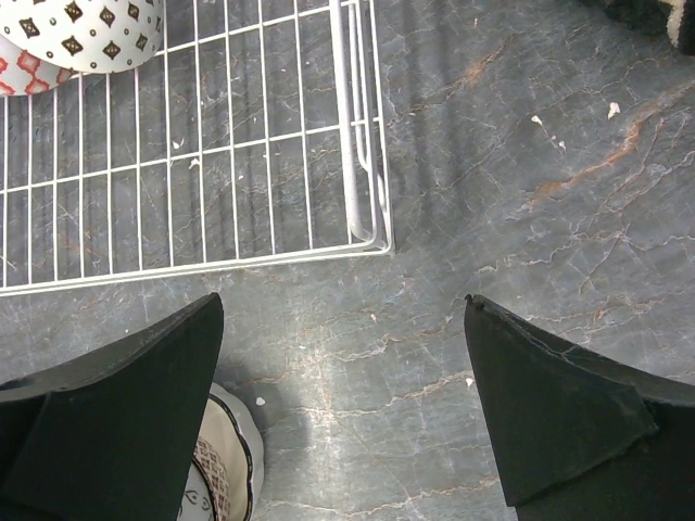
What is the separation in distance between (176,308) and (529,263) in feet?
0.91

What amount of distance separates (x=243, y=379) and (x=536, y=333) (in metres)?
0.27

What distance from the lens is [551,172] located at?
0.939 feet

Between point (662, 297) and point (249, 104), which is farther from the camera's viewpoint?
point (249, 104)

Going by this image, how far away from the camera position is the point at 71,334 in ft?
1.24

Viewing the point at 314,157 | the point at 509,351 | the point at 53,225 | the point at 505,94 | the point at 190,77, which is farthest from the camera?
the point at 53,225

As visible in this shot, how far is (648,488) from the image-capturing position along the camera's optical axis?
0.06 m

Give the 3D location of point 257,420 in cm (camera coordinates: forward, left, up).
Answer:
(32.8, 6.9, -12.3)

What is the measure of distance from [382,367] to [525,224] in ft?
0.46

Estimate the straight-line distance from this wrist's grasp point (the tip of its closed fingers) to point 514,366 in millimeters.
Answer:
62

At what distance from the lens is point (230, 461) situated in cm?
28.2

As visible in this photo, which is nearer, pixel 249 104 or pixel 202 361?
pixel 202 361

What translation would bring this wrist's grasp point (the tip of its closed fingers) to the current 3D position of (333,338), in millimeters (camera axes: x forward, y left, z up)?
(167, 8, -40)

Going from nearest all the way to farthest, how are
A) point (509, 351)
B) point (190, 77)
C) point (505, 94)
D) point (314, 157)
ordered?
point (509, 351) → point (505, 94) → point (314, 157) → point (190, 77)

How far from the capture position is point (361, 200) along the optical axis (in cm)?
31.9

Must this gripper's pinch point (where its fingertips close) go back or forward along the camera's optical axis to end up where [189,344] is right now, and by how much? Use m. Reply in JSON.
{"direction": "back", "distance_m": 0.033}

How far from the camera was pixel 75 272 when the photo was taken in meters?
0.38

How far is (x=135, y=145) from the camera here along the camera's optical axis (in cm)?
37.2

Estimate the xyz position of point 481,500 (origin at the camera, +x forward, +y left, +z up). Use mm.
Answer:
(284, -91, -162)

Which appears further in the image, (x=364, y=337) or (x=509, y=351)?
(x=364, y=337)

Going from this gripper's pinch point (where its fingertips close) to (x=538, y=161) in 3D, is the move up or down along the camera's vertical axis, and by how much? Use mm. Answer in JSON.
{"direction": "up", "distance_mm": 86}

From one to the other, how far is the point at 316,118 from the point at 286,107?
0.03 meters

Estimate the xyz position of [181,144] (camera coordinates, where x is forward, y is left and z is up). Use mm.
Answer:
(360, 141, 100)

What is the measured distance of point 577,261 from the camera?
279mm

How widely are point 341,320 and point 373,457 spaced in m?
0.10

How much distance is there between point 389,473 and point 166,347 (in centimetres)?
24.8

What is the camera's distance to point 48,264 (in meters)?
0.39
